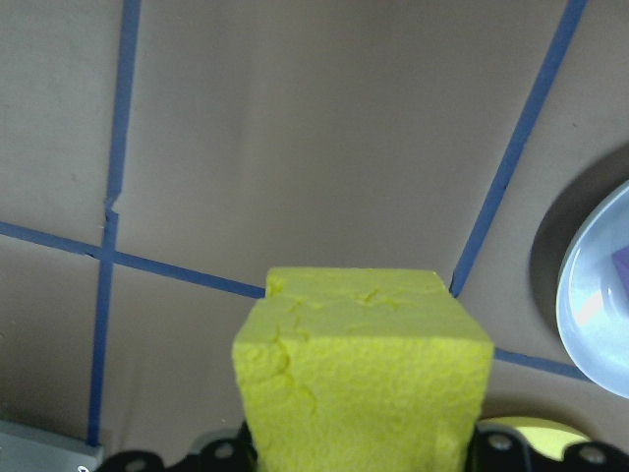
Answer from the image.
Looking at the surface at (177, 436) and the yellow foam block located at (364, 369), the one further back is the surface at (177, 436).
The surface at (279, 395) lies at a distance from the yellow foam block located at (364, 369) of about 0.02 m.
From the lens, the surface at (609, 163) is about 0.28 m away.
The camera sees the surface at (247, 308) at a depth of 0.33 m.
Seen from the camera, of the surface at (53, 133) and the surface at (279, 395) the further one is the surface at (53, 133).
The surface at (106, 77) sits 0.28 m from the camera.
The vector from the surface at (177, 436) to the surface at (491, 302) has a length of 0.28 m.
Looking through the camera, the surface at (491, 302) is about 0.32 m away.
